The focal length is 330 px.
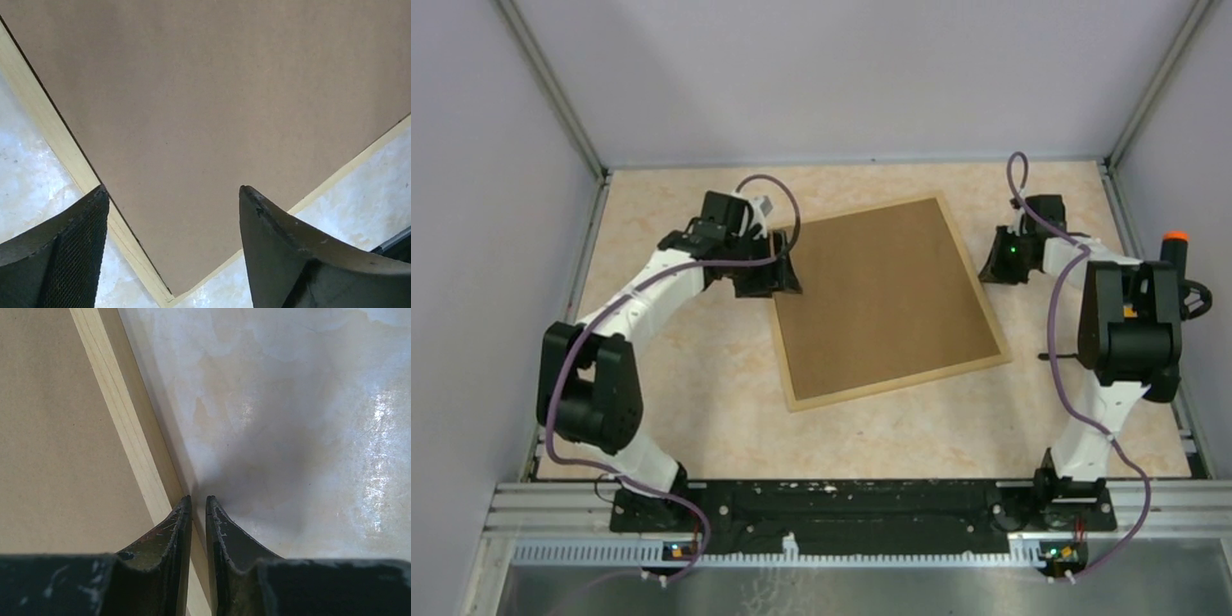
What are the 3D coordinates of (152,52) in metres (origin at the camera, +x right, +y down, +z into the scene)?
(-0.038, -0.072, 0.234)

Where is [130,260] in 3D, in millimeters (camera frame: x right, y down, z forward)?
(-66, 92, 282)

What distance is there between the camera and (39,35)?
19.2 cm

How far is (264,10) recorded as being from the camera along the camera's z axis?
0.889 ft

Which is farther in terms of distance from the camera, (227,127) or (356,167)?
(356,167)

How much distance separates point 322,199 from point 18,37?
35.1 centimetres

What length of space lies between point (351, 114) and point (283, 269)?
32.1 cm

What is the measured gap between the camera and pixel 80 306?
0.324 feet

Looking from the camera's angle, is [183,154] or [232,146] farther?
[232,146]

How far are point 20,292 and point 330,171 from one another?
1.216 feet

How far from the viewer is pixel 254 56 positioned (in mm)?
281

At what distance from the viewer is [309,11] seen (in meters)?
0.30

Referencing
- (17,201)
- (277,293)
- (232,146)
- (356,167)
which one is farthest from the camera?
(356,167)

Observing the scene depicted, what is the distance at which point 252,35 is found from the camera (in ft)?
0.90

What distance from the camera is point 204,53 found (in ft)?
0.84

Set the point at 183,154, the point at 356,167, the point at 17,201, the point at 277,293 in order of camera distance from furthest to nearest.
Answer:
the point at 356,167
the point at 183,154
the point at 17,201
the point at 277,293

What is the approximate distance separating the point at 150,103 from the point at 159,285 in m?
0.18

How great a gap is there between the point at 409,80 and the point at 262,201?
0.38 meters

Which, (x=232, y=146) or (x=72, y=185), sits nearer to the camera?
(x=72, y=185)

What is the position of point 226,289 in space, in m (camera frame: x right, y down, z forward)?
(0.022, 0.147, 0.366)

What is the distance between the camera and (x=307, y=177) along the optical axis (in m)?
0.37

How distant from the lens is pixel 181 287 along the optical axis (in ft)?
1.08

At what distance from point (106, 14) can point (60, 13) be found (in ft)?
0.10
